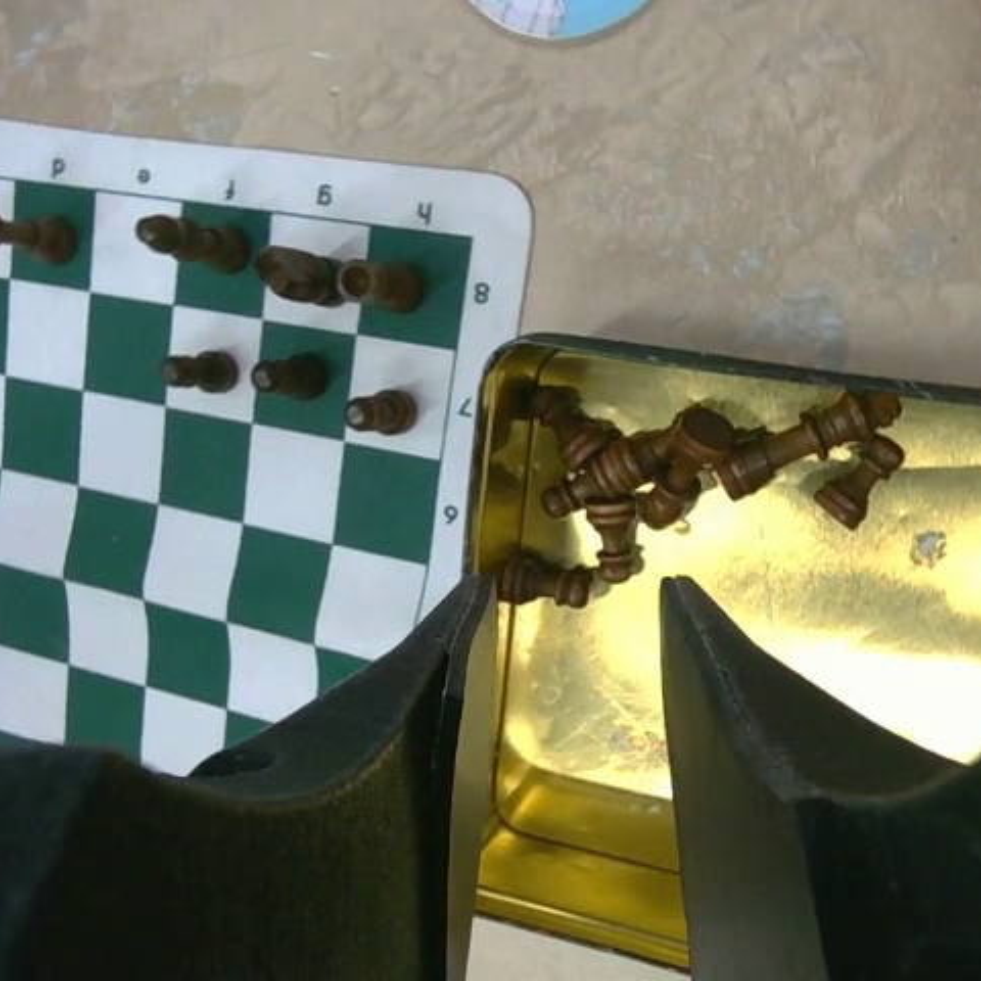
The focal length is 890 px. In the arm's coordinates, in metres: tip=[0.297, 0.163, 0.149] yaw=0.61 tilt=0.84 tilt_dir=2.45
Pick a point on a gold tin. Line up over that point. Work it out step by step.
Gold tin: pixel (953, 677)
Spot straight below the gripper: (705, 511)
Offset right in the picture ≈ 0.075 m
Offset up in the picture ≈ -0.049 m
Picture right, in the arm's axes = (cos(yaw), sin(yaw)) = (cos(0.61), sin(0.61)) = (0.820, 0.573)
Picture up, in the arm's axes = (-sin(yaw), cos(yaw)) = (-0.573, 0.820)
Move = offset right × picture right + offset up × picture up = 0.075 × (0.820, 0.573) + (-0.049) × (-0.573, 0.820) = (0.090, 0.003) m
Target = tip + move = (0.297, 0.163) + (0.090, 0.003) = (0.387, 0.166) m
Distance to move = √(0.090² + 0.003²) = 0.090 m
Already lined up (within 0.02 m)? 0.090 ≥ 0.02, so no
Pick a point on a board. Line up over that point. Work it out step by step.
Board: pixel (113, 493)
Spot straight below the gripper: (705, 511)
Offset right in the picture ≈ -0.225 m
Offset up in the picture ≈ 0.000 m
Picture right, in the arm's axes = (cos(yaw), sin(yaw)) = (cos(0.61), sin(0.61)) = (0.820, 0.573)
Picture up, in the arm's axes = (-sin(yaw), cos(yaw)) = (-0.573, 0.820)
Move = offset right × picture right + offset up × picture up = -0.225 × (0.820, 0.573) + 0.000 × (-0.573, 0.820) = (-0.184, -0.129) m
Target = tip + move = (0.297, 0.163) + (-0.184, -0.129) = (0.113, 0.034) m
Distance to move = √((-0.184)² + (-0.129)²) = 0.225 m
Already lined up (within 0.02 m)? 0.225 ≥ 0.02, so no
